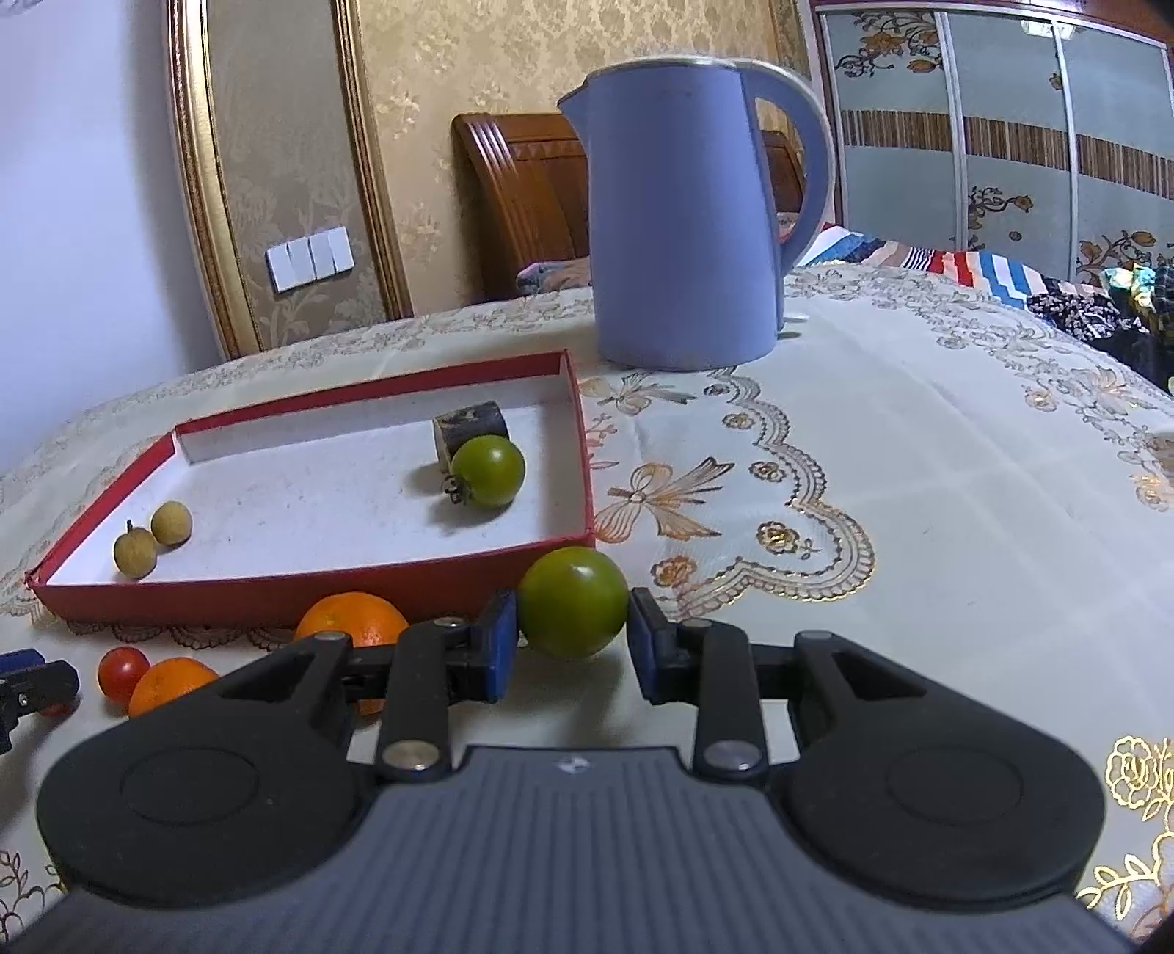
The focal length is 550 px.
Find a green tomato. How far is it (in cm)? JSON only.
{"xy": [573, 601], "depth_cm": 12.9}
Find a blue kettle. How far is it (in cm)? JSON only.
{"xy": [678, 213], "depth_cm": 34.2}
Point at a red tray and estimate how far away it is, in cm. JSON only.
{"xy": [308, 591], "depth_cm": 18.2}
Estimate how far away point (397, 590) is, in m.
0.181
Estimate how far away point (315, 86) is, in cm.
81.0
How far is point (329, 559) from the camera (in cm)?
23.6
